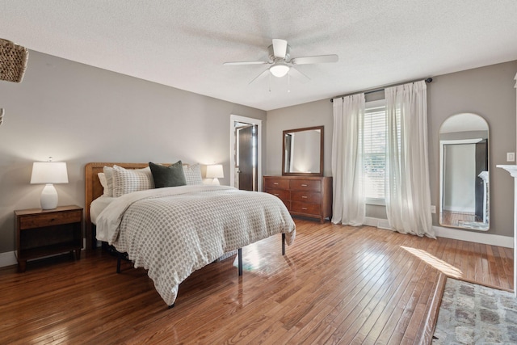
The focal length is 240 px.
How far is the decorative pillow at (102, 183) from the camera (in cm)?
323.6
